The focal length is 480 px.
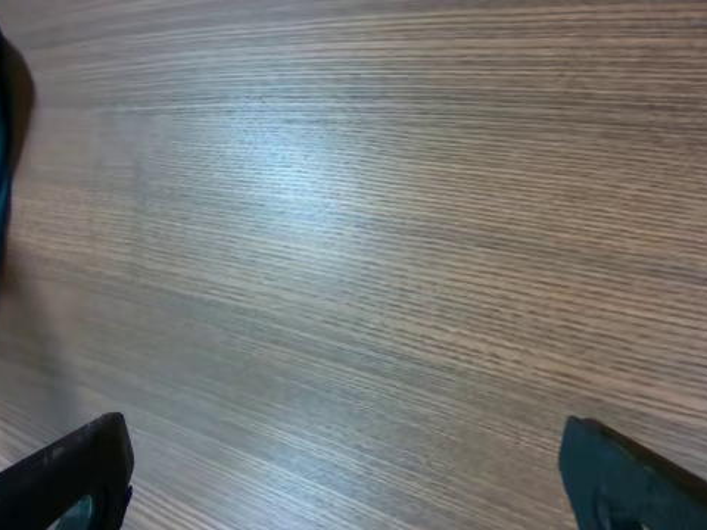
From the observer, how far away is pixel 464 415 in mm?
209

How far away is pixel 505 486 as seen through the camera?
0.663 feet

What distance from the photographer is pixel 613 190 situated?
18.3 cm

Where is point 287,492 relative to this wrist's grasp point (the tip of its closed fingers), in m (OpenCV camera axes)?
(-0.035, 0.084, 0.154)

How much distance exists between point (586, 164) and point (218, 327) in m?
0.199

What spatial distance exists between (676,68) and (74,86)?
33.9 centimetres

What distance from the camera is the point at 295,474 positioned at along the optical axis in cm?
24.7

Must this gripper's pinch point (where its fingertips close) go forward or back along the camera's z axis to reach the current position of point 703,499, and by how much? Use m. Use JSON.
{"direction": "back", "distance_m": 0.033}

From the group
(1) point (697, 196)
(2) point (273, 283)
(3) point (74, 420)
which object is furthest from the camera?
(3) point (74, 420)

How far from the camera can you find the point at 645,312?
0.179 metres

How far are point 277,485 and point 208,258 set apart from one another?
0.128 m

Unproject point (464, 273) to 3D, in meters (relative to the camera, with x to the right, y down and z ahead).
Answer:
(0.048, 0.004, 0.208)

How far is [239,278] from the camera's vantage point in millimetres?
260

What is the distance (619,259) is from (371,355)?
4.46 inches

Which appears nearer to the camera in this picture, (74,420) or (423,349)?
(423,349)

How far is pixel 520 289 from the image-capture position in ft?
0.650

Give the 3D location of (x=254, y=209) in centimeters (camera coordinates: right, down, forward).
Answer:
(-5.3, -2.9, 25.5)

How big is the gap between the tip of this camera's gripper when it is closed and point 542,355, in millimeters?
126

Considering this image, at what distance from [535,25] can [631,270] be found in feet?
0.347

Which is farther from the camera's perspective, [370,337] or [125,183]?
[125,183]

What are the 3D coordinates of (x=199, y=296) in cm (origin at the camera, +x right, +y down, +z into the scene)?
(-8.7, 1.8, 27.2)

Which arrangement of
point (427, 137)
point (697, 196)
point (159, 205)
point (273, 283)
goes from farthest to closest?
point (159, 205) > point (273, 283) > point (427, 137) > point (697, 196)

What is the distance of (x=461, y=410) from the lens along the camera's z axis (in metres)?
0.210

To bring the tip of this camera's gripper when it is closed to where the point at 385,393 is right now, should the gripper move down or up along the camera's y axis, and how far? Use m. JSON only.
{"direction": "down", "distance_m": 0.026}

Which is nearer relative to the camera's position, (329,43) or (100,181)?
(329,43)

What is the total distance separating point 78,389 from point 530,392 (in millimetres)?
285

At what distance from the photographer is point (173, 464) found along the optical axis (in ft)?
0.928
